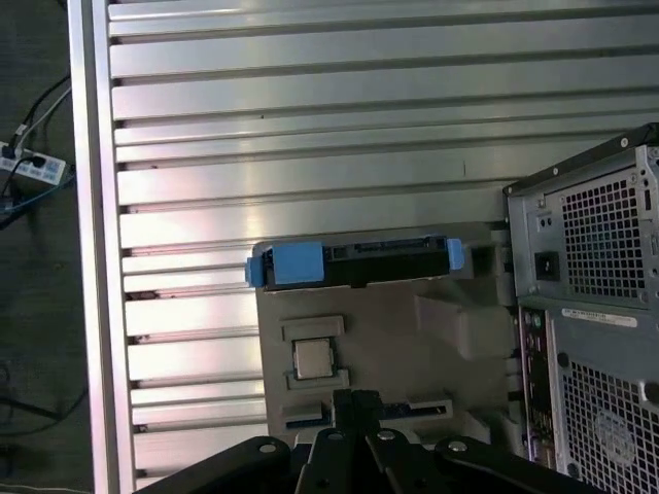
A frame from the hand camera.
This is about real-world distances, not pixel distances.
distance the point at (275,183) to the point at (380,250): 0.19 m.
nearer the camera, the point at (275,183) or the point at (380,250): The point at (380,250).
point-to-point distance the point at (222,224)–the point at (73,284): 1.06 m.
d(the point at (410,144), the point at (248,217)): 0.17 m.
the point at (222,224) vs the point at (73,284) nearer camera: The point at (222,224).
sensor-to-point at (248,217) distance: 0.38 m.
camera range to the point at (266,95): 0.38 m.
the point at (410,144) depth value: 0.38 m.
